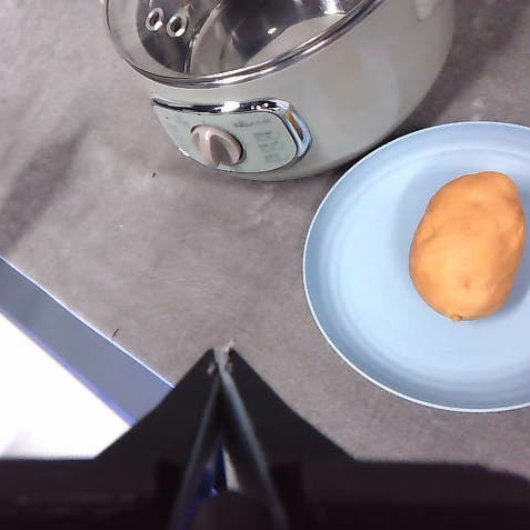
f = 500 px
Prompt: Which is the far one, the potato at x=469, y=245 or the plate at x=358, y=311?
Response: As for the potato at x=469, y=245 and the plate at x=358, y=311, the farther away is the plate.

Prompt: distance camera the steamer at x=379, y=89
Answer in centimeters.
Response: From the viewpoint of this photo, the steamer at x=379, y=89 is 33.4 centimeters away.

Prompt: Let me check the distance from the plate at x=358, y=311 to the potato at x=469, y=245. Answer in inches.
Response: The 3D distance between the plate at x=358, y=311 and the potato at x=469, y=245 comes to 3.6 inches.

